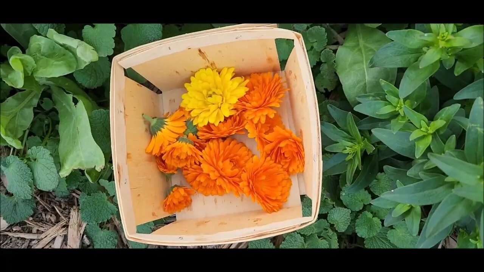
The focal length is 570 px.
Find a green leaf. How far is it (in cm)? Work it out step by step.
Position in the image: (75, 136)
Opposite edges: (59, 88), (84, 168)
Size in the image = √((84 - 59)² + (168 - 88)²) = 84 px
True size ≈ 6.3 cm
Depth = focal length · true size / size in the image = 570 · 6.3 / 84 = 42.8 cm
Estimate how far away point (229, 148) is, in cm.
44.7
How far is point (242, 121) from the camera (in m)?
0.447
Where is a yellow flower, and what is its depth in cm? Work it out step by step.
Position in the image: (213, 95)
Opposite edges: (190, 111), (242, 76)
Size in the image = √((242 - 190)² + (111 - 76)²) = 63 px
True size ≈ 4.8 cm
Depth = focal length · true size / size in the image = 570 · 4.8 / 63 = 43.4 cm
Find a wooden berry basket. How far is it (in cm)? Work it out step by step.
Position in the image: (172, 80)
Opposite edges: (179, 244), (238, 25)
Size in the image = √((238 - 179)² + (244 - 25)²) = 227 px
True size ≈ 16.9 cm
Depth = focal length · true size / size in the image = 570 · 16.9 / 227 = 42.4 cm
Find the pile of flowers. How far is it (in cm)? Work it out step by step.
Position in the image: (221, 151)
Opposite edges: (151, 138), (301, 142)
Size in the image = √((301 - 151)² + (142 - 138)²) = 150 px
True size ≈ 11.5 cm
Depth = focal length · true size / size in the image = 570 · 11.5 / 150 = 43.7 cm
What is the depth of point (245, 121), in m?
0.446
